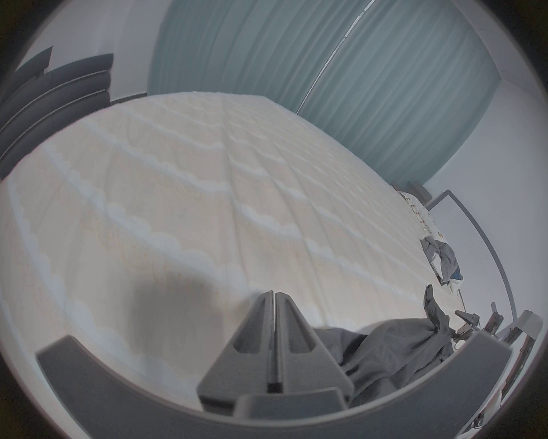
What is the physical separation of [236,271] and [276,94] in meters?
1.421

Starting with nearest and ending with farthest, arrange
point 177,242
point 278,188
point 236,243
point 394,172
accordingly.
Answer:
point 177,242, point 236,243, point 278,188, point 394,172

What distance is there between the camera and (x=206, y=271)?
0.099 meters

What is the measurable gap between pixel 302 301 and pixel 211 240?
9.4cm

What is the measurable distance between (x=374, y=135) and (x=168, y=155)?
1.605m

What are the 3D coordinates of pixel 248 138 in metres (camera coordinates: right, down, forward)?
(-0.048, -0.159, 0.268)

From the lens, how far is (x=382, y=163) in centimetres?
127.8

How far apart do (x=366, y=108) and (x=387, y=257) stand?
1.380m

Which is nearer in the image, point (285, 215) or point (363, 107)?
point (285, 215)

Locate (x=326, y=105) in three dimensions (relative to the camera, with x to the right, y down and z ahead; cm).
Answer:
(45.8, -96.6, 101.6)

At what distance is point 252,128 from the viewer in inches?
12.65

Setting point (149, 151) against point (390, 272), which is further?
point (390, 272)

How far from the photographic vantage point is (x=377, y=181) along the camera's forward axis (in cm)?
78.2

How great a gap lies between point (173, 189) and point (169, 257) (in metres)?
0.070

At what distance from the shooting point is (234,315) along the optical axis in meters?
0.089

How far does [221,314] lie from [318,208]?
0.188 m

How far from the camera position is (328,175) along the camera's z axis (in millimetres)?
341

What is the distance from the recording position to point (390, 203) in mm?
580

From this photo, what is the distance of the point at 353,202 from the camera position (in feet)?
1.042

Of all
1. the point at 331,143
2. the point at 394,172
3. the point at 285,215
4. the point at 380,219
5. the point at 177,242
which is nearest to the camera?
the point at 177,242

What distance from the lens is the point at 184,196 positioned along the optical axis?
5.08 inches

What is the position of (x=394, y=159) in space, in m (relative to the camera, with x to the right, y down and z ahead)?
(1.267, -0.631, 1.210)
